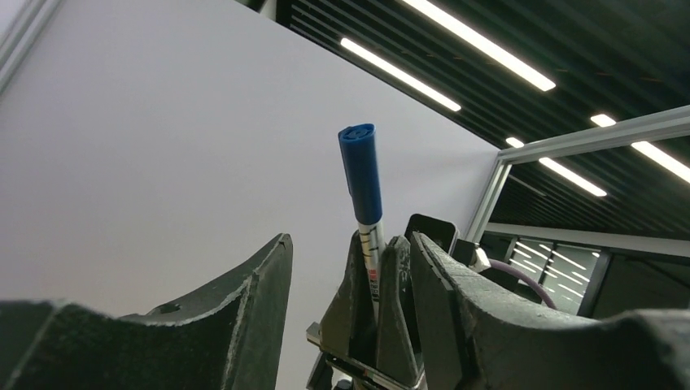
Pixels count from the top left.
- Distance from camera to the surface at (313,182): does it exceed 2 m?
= no
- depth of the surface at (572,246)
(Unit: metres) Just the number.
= 4.562
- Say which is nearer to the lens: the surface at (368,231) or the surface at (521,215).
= surface at (368,231)
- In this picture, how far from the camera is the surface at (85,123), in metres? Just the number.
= 0.695
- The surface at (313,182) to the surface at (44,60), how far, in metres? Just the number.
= 0.579
